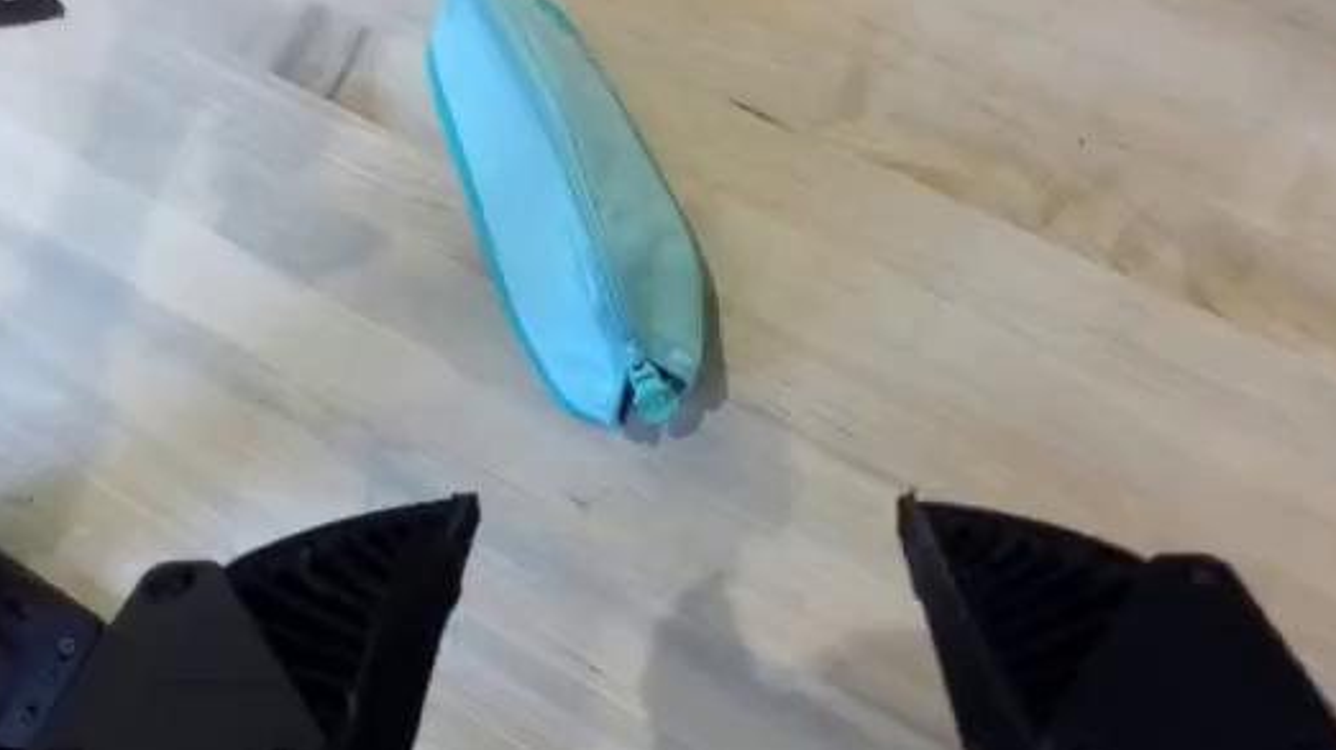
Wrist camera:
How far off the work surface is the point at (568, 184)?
Around 0.080 m

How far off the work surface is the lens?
Around 0.431 m

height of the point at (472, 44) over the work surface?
Around 0.059 m

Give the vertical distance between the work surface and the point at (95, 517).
Around 0.000 m

